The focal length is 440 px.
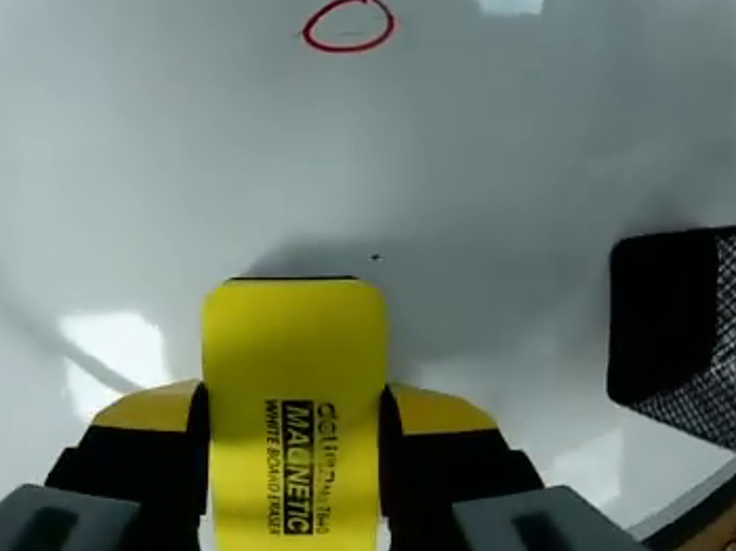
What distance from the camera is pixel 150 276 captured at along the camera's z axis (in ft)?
0.463

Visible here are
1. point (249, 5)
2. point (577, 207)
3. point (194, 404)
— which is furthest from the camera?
point (577, 207)

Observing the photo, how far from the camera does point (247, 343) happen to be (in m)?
0.104

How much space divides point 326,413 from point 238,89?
111 millimetres

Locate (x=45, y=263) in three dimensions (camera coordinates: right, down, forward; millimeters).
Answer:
(-119, 0, 134)

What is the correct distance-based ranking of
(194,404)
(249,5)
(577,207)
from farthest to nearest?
1. (577,207)
2. (249,5)
3. (194,404)

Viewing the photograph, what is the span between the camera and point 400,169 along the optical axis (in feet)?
0.496

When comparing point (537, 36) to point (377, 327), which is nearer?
point (377, 327)

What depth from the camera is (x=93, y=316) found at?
0.139 m

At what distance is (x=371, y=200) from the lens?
0.493ft

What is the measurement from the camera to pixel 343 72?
0.480ft

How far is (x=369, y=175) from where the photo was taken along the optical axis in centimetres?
15.0

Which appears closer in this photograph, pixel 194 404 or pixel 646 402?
pixel 194 404

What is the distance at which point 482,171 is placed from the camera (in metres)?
0.156

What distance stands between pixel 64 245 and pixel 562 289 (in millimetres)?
190

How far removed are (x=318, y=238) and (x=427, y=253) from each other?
0.038m

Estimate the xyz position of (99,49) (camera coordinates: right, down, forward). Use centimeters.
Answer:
(-10.2, -8.5, 13.1)

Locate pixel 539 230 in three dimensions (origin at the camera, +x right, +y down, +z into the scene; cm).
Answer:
(6.6, -1.5, 16.1)

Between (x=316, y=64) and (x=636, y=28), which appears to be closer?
(x=316, y=64)

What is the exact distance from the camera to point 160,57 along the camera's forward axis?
13.6 centimetres

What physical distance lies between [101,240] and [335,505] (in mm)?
117

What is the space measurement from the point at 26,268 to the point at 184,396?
10.3 centimetres

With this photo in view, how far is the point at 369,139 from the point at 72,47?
0.125m
